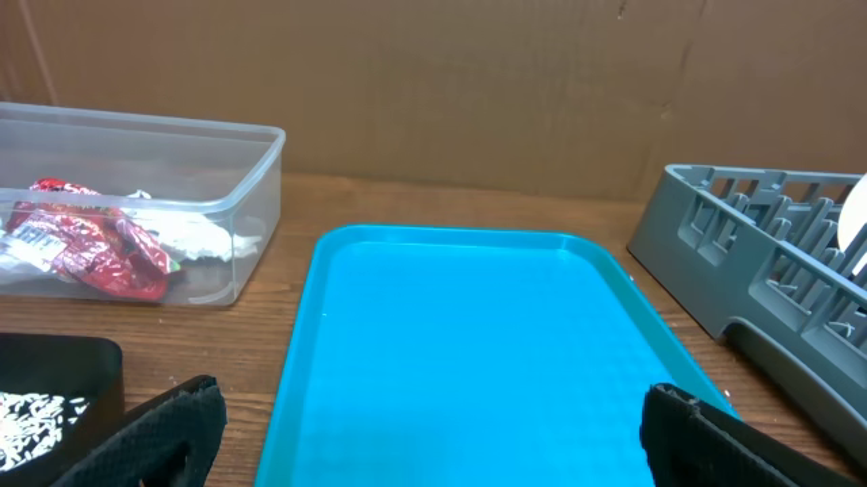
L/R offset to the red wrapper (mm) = left by 241
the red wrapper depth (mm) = 309
